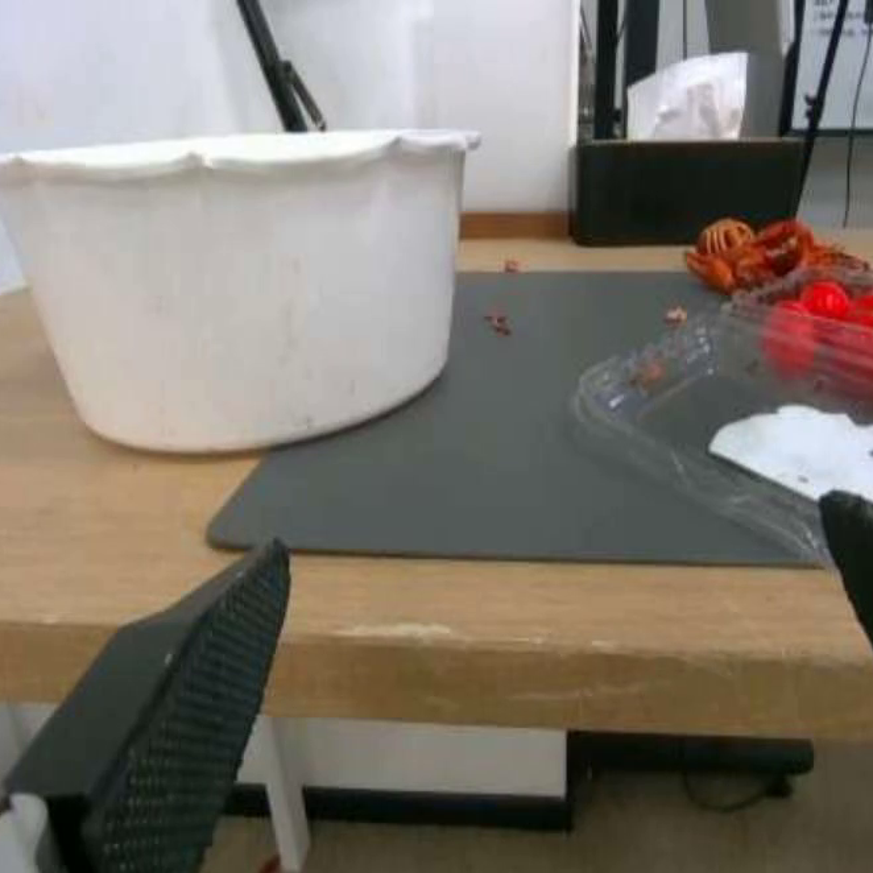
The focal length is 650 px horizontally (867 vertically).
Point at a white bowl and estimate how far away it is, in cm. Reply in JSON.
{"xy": [244, 292], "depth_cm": 23.8}
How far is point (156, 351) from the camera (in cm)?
24.1
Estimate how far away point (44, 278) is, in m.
0.250
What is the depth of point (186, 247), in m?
0.225
